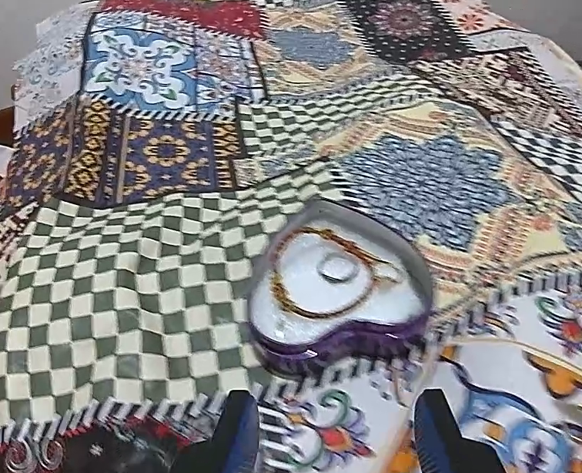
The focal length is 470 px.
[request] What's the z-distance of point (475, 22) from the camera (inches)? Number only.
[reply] 25.6
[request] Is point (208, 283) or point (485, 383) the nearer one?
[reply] point (485, 383)
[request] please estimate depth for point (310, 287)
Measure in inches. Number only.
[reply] 10.2
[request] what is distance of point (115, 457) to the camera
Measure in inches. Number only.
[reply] 8.1
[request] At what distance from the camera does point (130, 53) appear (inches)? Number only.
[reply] 19.0
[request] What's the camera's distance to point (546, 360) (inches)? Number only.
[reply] 7.9
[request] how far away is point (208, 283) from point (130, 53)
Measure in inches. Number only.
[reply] 13.0
